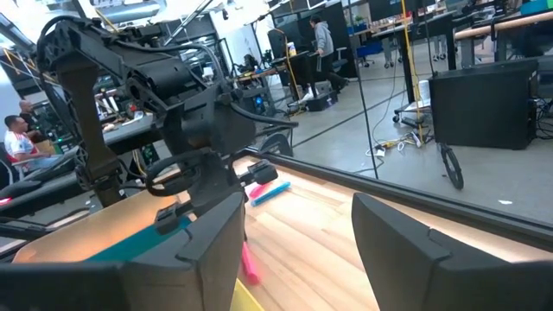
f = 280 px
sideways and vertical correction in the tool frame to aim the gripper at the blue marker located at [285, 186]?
right 0.5 inches, down 7.5 inches

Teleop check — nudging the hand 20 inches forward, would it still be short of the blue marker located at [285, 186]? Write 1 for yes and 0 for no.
0

